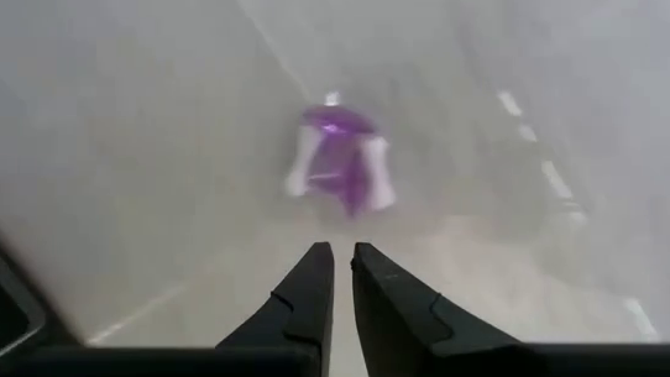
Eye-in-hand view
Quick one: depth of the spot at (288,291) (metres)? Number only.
0.076
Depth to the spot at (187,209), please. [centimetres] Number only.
15.4
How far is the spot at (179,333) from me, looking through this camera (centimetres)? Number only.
16.7
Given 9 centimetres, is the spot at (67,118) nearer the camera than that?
No.
